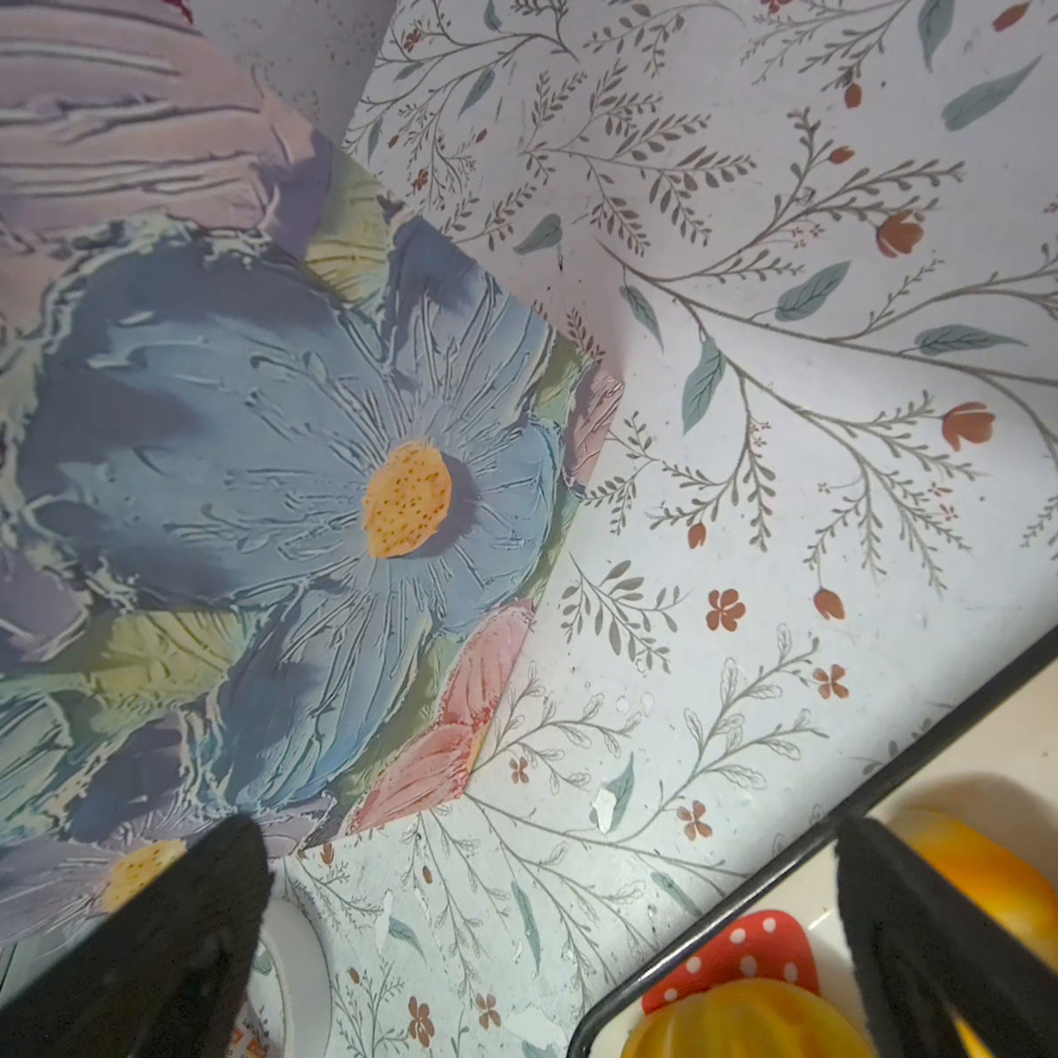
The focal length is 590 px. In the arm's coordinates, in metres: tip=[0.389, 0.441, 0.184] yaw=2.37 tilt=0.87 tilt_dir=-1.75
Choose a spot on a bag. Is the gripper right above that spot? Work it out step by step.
Bag: pixel (171, 441)
Where the gripper would land: (789, 748)
Error right in the image ≈ -0.079 m
Error up in the image ≈ 0.071 m
Image right, in the arm's axes = (cos(yaw), sin(yaw)) = (cos(2.37), sin(2.37)) = (-0.717, 0.697)
Image up, in the arm's axes = (-sin(yaw), cos(yaw)) = (-0.697, -0.717)
Move = error right × image right + error up × image up = -0.079 × (-0.717, 0.697) + 0.071 × (-0.697, -0.717) = (0.007, -0.106) m
New position = tip + move = (0.389, 0.441) + (0.007, -0.106) = (0.396, 0.335) m
Distance to move = √(0.007² + (-0.106)²) = 0.106 m
Lined up (within 0.02 m)? 0.106 ≥ 0.02, so no
